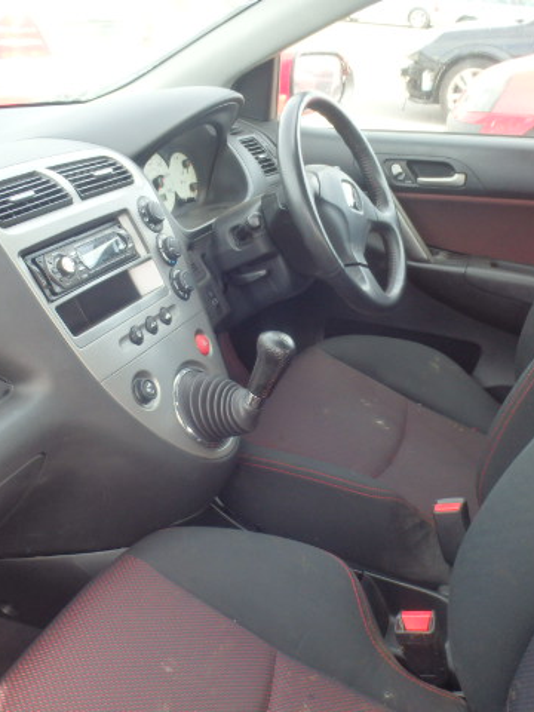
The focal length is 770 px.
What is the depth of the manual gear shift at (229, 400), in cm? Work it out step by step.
Opposite edges: (175, 405), (296, 351)
True size ≈ 17.5 cm
Apparent size = √((296 − 175)² + (405 − 351)²) = 133 px
Distance from the camera = focal length × true size / apparent size = 770 × 17.5 / 133 = 101.3 cm
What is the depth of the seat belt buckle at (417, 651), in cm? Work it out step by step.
Opposite edges: (412, 609), (431, 682)
True size ≈ 8.6 cm
Apparent size = √((431 − 412)² + (682 − 609)²) = 75 px
Distance from the camera = focal length × true size / apparent size = 770 × 8.6 / 75 = 88.3 cm
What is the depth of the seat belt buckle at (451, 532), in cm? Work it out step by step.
Opposite edges: (444, 498), (452, 566)
True size ≈ 9.6 cm
Apparent size = √((452 − 444)² + (566 − 498)²) = 68 px
Distance from the camera = focal length × true size / apparent size = 770 × 9.6 / 68 = 108.7 cm
